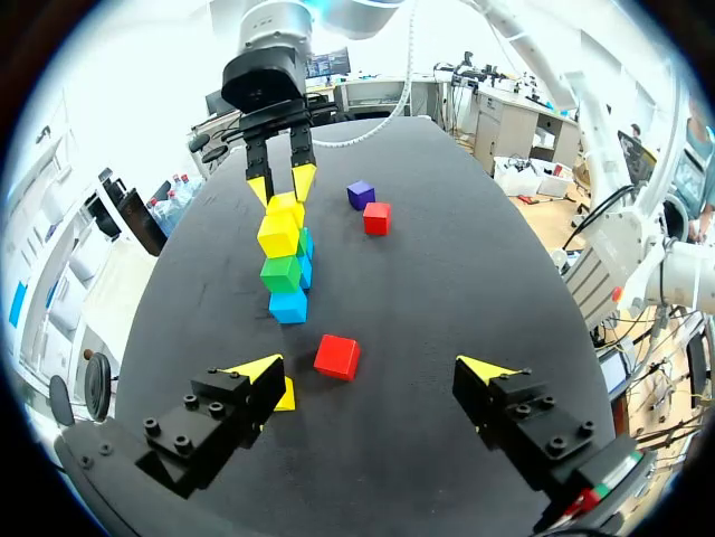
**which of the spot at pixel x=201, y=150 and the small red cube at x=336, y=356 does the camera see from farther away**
The spot at pixel x=201, y=150.

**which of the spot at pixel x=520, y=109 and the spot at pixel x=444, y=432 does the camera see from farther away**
The spot at pixel x=520, y=109.

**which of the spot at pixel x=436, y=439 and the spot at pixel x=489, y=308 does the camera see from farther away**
The spot at pixel x=489, y=308.

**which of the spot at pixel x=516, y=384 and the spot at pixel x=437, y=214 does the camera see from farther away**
The spot at pixel x=437, y=214.

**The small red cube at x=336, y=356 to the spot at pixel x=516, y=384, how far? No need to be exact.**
Around 15cm, point to point.

